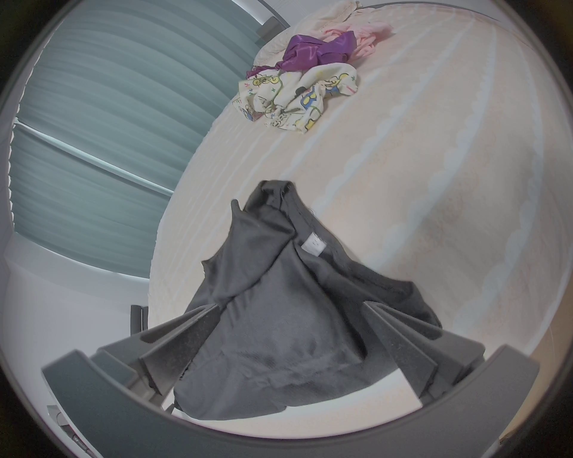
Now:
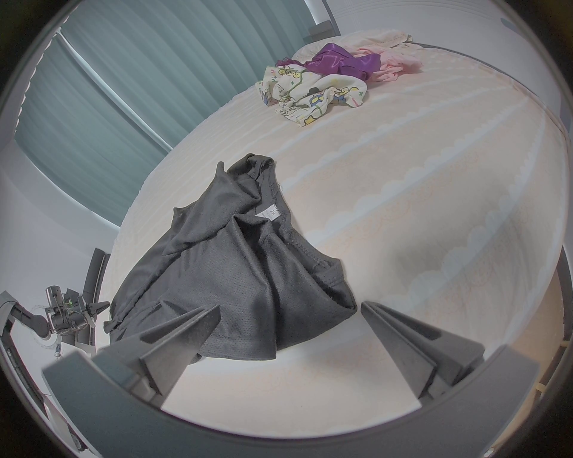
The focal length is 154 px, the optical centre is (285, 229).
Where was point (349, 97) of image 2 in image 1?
[343, 86]
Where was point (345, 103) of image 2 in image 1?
[339, 93]
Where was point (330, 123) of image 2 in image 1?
[335, 121]
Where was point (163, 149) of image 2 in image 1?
[164, 195]
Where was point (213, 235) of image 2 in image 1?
[256, 281]
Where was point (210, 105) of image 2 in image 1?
[194, 139]
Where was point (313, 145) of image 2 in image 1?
[328, 152]
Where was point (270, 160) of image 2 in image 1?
[289, 183]
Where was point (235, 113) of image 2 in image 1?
[222, 139]
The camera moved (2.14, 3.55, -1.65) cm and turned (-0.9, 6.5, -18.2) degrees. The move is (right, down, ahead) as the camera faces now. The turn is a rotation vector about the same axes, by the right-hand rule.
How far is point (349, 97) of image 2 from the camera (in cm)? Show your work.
Same point in image 1: (343, 86)
Lens distortion: too large to triangulate
Estimated depth ≈ 18.7 cm
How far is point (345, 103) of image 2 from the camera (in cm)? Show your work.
Same point in image 1: (339, 93)
Lens distortion: too large to triangulate
Estimated depth ≈ 20.5 cm
